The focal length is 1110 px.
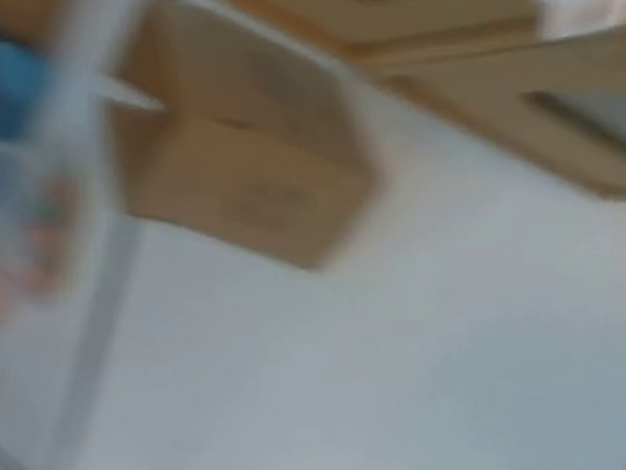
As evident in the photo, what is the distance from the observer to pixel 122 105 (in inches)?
28.21

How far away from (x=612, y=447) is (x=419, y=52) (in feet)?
0.605

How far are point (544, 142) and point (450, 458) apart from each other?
0.544 feet

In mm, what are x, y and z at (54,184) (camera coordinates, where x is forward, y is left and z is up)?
(1155, 269, 53)

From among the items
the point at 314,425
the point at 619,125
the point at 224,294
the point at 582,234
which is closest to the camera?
the point at 619,125

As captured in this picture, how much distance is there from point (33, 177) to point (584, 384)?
31.74 inches

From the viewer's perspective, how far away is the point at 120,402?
2.934 ft

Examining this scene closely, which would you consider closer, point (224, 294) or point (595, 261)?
point (595, 261)

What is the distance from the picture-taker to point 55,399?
40.09 inches

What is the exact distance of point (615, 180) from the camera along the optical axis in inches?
19.48

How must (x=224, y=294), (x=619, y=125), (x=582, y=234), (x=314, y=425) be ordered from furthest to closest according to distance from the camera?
(x=224, y=294)
(x=314, y=425)
(x=582, y=234)
(x=619, y=125)

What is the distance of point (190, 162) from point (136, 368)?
0.314 meters

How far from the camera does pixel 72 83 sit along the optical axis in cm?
130.4

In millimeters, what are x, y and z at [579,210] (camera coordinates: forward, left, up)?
(532, -125, 11)

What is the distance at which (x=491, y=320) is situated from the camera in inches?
21.73

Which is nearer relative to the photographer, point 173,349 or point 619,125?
point 619,125

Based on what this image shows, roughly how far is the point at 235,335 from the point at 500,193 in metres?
0.253

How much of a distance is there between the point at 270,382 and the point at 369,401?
4.40 inches

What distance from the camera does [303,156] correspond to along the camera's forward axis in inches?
24.97

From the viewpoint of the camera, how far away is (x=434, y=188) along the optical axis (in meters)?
0.631

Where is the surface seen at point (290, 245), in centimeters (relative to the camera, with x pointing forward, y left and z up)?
(67.7, 1.3, -0.6)

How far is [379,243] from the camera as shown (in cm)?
65.8

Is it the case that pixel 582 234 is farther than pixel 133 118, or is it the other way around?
pixel 133 118
